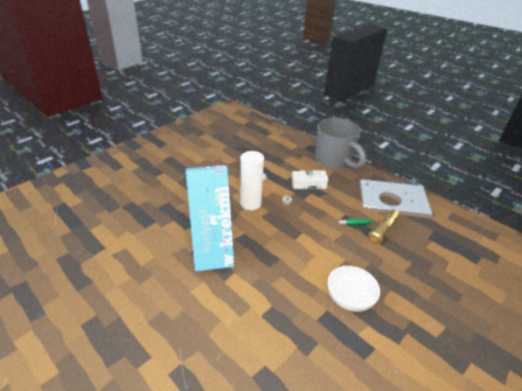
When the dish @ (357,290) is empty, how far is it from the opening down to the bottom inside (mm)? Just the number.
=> 14
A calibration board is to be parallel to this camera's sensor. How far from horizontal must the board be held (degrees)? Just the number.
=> 51
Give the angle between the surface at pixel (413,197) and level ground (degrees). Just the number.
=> 0
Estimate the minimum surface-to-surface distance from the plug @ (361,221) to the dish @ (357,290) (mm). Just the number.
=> 90
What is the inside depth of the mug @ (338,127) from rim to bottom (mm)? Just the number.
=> 60
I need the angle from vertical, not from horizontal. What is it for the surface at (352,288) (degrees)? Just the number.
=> 90
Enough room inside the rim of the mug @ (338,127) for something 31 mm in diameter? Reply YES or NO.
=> YES.
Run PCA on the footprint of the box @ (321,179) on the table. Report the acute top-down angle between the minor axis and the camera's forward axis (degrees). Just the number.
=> 4
